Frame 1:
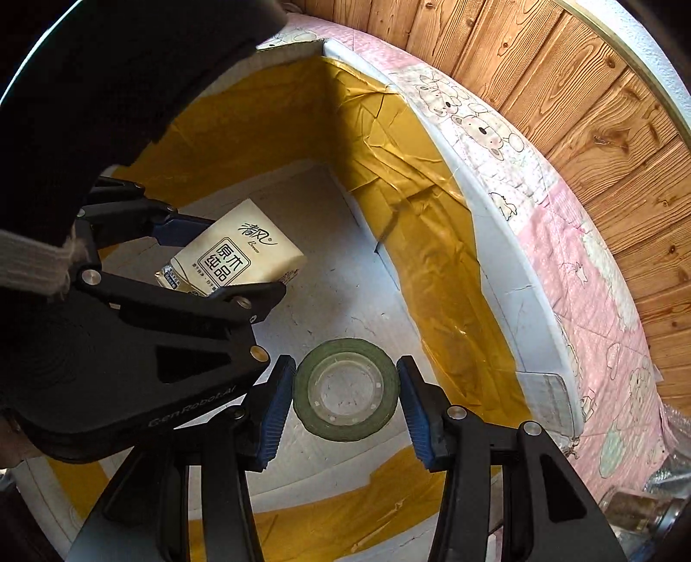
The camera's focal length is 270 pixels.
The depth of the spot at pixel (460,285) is 109 millimeters.
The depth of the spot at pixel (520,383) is 86 millimeters.
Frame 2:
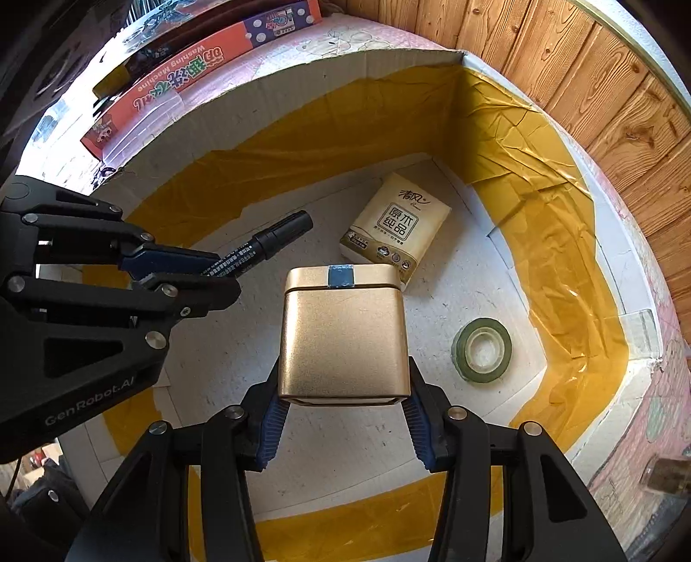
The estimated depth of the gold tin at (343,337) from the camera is 91 millimeters.
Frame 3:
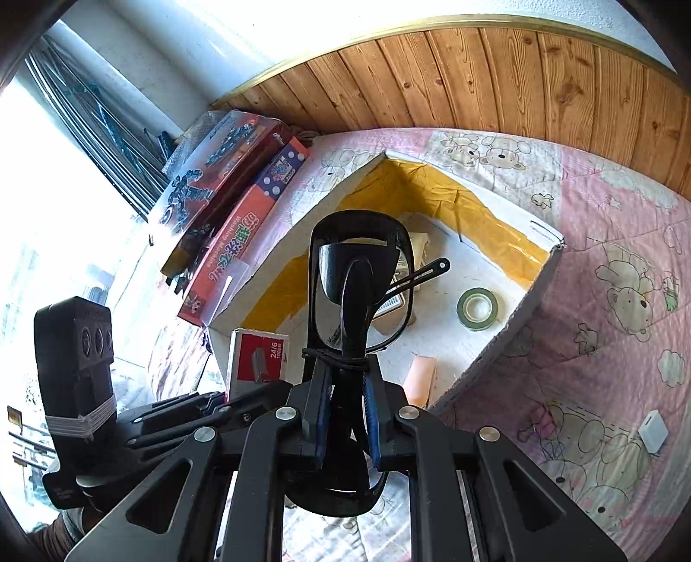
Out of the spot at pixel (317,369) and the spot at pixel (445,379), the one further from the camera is the spot at pixel (445,379).
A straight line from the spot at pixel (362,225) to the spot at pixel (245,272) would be 409 millimeters long.
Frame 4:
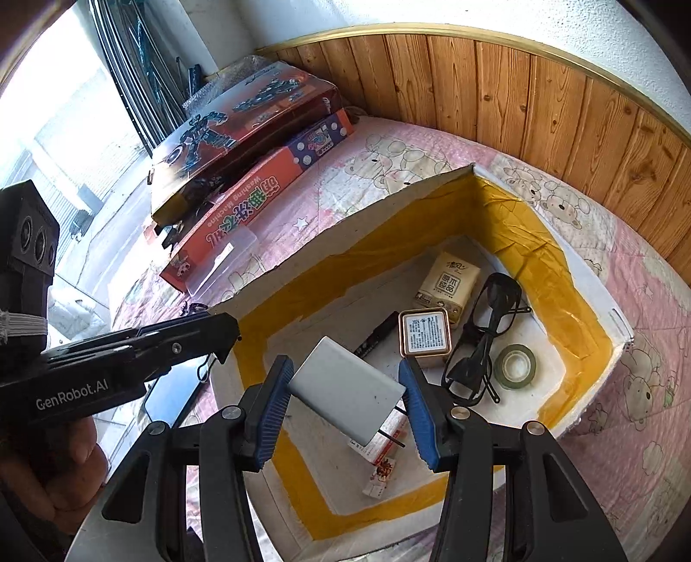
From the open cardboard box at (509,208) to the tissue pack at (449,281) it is 102 millimeters.
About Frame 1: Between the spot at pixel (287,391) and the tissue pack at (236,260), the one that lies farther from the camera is the tissue pack at (236,260).
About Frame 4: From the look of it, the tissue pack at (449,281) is 270 millimeters from the camera.
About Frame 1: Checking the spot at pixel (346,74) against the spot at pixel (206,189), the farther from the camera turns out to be the spot at pixel (206,189).
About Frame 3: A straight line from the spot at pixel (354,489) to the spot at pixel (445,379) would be 196 millimeters long.
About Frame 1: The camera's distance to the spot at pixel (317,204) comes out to 198 millimeters.
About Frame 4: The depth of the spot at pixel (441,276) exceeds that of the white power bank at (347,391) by 175 millimeters.
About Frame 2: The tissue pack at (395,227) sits 174 millimeters from the camera.
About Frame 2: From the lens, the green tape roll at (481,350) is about 174 millimeters away.
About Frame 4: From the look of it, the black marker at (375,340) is 278 millimeters from the camera.
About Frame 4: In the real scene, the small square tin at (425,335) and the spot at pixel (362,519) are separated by 185 millimeters, point to point.
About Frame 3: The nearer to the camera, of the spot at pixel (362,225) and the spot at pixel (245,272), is the spot at pixel (362,225).
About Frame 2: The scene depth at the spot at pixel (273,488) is 159 millimeters.
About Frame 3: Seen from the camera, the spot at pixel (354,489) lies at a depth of 92 millimeters.
